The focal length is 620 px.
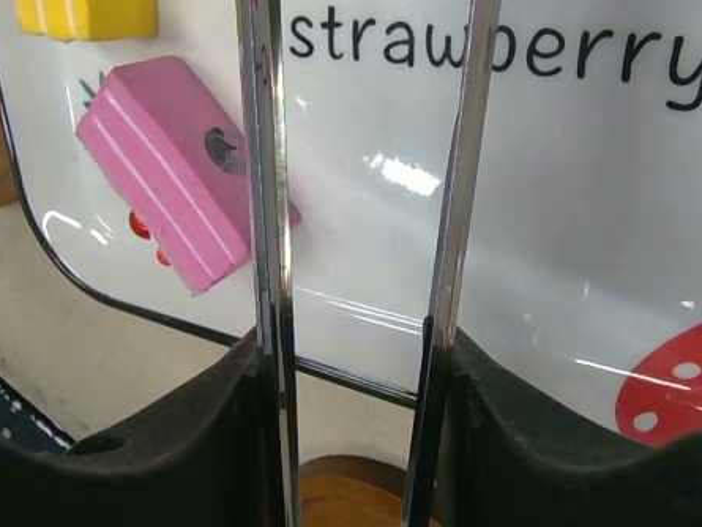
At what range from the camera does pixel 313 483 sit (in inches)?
9.29

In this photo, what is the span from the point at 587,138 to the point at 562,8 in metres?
0.030

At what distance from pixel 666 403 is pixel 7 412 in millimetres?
355

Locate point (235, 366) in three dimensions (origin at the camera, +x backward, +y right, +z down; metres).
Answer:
(-0.107, -0.020, 0.018)

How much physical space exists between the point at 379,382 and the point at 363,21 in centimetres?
10.5

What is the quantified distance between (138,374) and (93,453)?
23.3cm

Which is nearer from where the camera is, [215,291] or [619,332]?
[619,332]

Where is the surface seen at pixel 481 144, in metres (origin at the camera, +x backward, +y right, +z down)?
(-0.160, 0.034, -0.031)

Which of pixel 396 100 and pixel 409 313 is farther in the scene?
pixel 409 313

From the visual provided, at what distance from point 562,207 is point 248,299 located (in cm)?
11.1

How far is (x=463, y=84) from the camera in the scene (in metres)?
0.154

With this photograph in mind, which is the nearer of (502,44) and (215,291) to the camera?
(502,44)

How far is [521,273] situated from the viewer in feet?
0.552

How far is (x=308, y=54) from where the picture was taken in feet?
0.572

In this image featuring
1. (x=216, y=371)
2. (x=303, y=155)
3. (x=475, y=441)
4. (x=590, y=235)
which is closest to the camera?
(x=475, y=441)

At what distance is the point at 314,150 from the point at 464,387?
10.8 centimetres

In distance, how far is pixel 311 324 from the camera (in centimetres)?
20.6

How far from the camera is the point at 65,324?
0.990 ft

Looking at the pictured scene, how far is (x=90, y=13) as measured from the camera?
17.3cm

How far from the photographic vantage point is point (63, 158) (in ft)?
0.786

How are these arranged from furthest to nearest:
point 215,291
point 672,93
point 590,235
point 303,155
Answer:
1. point 215,291
2. point 303,155
3. point 590,235
4. point 672,93

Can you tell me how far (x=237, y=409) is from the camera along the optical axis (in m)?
0.089

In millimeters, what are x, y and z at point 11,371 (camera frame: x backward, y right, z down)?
(-350, -191, 61)
